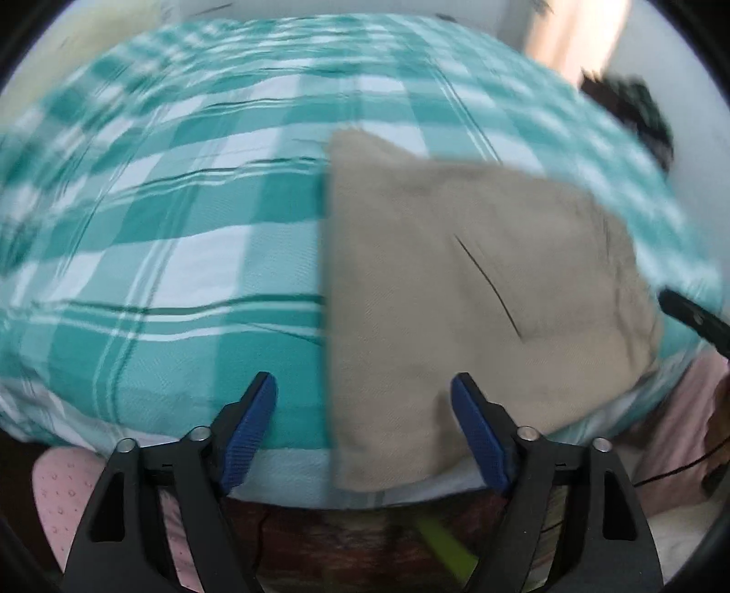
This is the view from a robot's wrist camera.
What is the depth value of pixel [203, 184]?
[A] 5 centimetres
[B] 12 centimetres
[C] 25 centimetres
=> [C] 25 centimetres
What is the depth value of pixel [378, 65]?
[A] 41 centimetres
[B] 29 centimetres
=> [A] 41 centimetres
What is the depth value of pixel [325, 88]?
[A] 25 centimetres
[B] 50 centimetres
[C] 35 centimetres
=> [C] 35 centimetres
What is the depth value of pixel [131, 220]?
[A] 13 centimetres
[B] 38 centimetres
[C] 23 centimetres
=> [C] 23 centimetres
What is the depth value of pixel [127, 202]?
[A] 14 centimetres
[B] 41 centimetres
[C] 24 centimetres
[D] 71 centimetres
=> [C] 24 centimetres
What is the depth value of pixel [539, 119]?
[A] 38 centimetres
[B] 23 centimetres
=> [A] 38 centimetres
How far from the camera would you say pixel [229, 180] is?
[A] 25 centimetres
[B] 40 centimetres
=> [A] 25 centimetres
